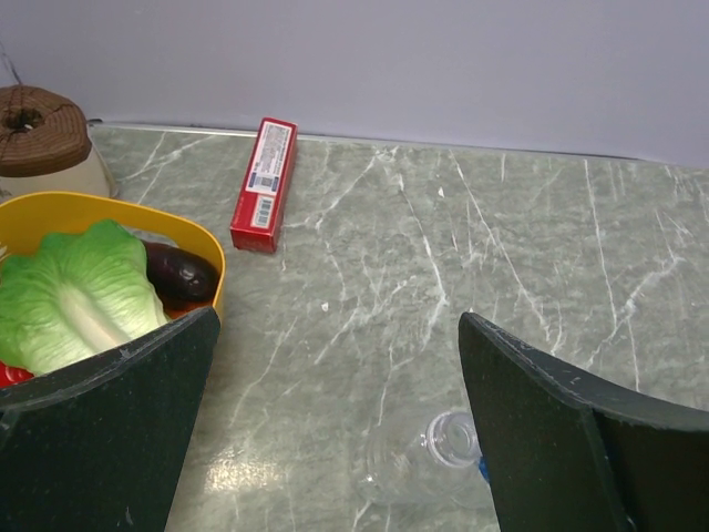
<question>If the gripper must move toward the bottle at pixel 400,453, should it shift left or right in the camera image?</question>
<answer>right</answer>
<question>Is the yellow basket at pixel 36,215's pixel x-coordinate less than half the image width?</question>
<answer>yes</answer>
